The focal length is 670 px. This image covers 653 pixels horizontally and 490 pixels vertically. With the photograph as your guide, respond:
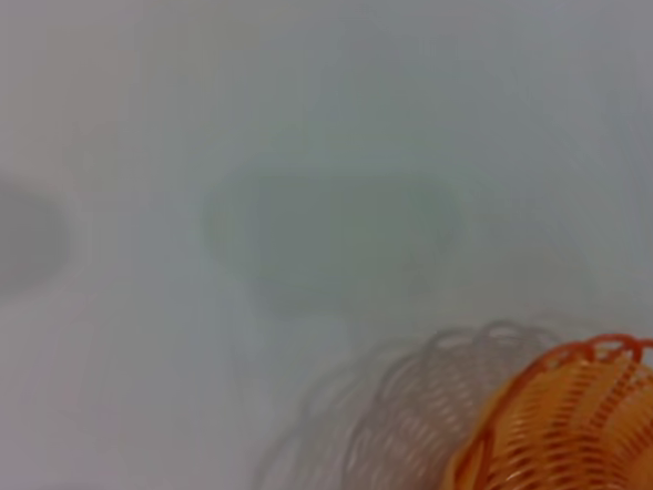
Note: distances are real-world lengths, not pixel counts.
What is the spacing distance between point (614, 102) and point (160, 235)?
1.013 ft

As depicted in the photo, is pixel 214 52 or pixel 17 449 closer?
pixel 17 449

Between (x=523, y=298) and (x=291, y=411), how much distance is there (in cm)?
13.3

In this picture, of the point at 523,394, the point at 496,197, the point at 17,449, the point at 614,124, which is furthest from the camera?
the point at 614,124

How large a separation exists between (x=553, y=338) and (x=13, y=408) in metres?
0.224

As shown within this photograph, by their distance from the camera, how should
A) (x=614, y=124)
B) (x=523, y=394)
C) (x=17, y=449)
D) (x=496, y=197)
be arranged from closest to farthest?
(x=17, y=449) → (x=523, y=394) → (x=496, y=197) → (x=614, y=124)

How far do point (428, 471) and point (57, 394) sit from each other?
0.423ft

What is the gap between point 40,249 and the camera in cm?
17.8

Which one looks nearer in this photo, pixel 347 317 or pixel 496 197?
pixel 347 317

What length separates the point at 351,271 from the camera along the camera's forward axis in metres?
0.241

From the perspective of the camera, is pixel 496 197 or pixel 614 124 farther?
pixel 614 124

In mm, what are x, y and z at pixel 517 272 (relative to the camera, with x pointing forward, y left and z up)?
(299, -84, -12)

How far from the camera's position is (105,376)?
179mm

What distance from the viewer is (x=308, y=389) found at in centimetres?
21.5

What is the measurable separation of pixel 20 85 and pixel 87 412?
91mm

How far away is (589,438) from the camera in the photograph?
0.860 ft

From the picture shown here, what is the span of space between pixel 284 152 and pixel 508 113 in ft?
0.466

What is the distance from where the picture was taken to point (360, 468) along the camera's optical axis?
219mm

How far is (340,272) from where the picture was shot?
238mm

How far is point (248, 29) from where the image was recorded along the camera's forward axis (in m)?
0.244

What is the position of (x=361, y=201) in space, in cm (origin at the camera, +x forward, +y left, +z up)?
(25.4, -1.3, 1.7)

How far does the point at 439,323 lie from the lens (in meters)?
0.260

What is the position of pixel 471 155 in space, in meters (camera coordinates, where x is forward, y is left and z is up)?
(0.303, -0.065, 0.040)
